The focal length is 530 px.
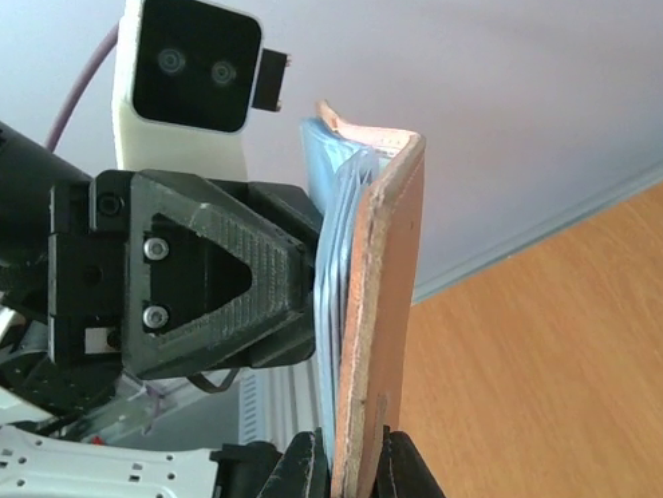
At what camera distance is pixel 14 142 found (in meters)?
0.229

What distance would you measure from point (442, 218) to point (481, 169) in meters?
0.082

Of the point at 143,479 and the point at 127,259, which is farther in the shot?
the point at 143,479

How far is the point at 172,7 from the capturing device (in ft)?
0.577

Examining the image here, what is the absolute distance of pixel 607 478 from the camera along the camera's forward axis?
429 mm

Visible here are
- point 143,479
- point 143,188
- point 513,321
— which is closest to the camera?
point 143,188

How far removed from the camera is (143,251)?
16.2 cm

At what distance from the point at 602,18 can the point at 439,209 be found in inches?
10.77

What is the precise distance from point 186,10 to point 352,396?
154 mm

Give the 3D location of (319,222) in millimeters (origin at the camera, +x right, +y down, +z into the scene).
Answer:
(-3, -8, 156)

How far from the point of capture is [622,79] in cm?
60.0

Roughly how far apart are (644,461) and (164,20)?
1.561 feet

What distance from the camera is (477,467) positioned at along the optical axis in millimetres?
494

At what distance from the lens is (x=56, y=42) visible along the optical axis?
1.685 feet

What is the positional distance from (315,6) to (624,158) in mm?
433

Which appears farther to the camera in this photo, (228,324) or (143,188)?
(143,188)

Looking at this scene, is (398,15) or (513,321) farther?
(513,321)

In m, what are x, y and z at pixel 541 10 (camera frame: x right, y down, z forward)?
(0.217, -0.246, 0.544)

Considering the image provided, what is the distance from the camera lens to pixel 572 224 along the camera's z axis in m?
0.655

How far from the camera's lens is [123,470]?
434 millimetres

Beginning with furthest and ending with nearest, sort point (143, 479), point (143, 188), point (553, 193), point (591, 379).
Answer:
point (553, 193)
point (591, 379)
point (143, 479)
point (143, 188)

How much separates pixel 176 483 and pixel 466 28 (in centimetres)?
51.5

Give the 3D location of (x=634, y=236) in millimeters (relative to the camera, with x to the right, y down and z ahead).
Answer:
(338, -14, 575)
